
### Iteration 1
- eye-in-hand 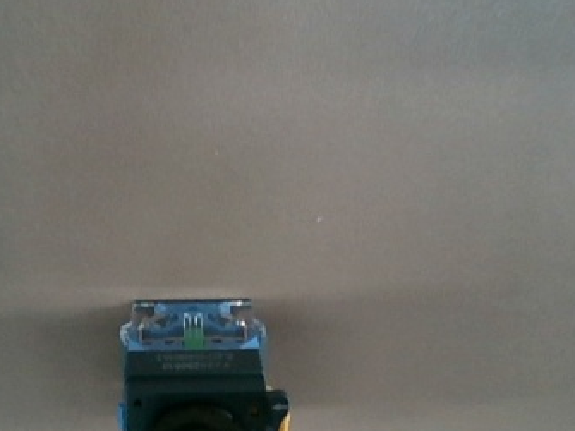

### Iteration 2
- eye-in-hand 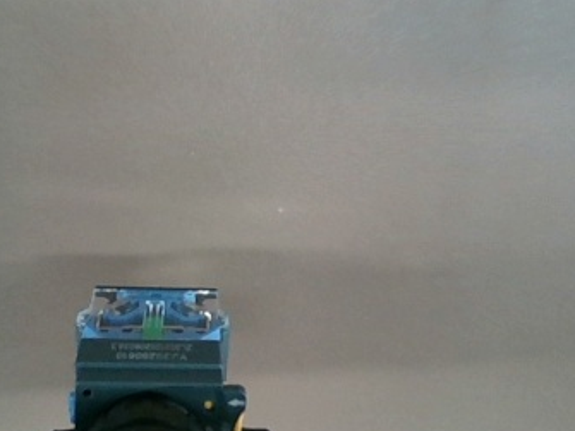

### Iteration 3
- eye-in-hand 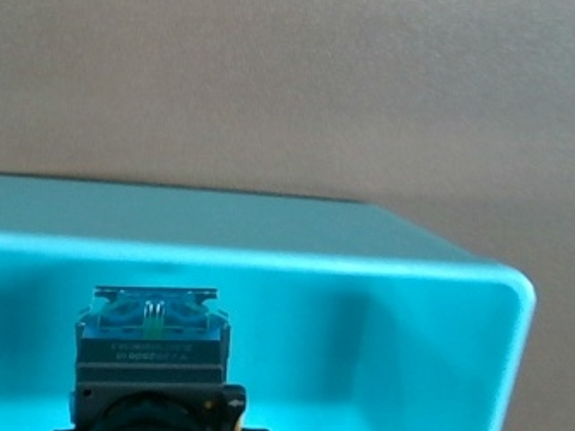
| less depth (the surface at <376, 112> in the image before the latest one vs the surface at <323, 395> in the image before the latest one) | The surface at <376, 112> in the image before the latest one. |
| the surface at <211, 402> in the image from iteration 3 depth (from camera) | 0.145 m. |
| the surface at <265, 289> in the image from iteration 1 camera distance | 0.185 m. |
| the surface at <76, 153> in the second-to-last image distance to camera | 0.194 m. |
